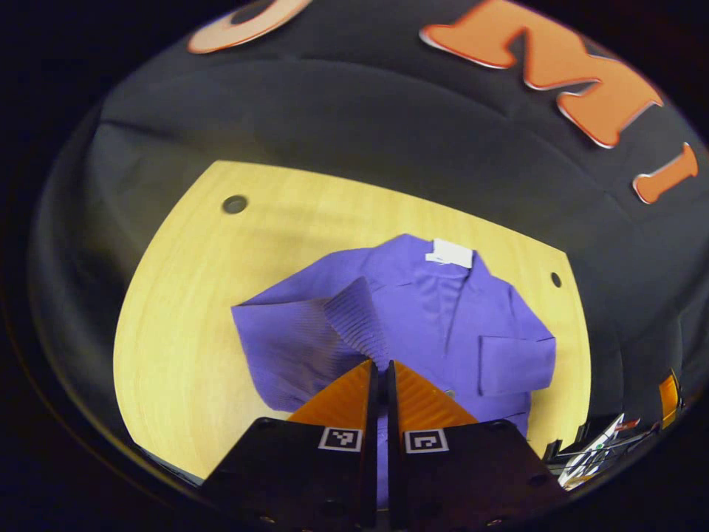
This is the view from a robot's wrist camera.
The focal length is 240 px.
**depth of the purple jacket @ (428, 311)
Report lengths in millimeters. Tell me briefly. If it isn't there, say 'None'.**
In this image, the depth of the purple jacket @ (428, 311) is roughly 374 mm.

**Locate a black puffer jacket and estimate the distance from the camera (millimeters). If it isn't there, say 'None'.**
None

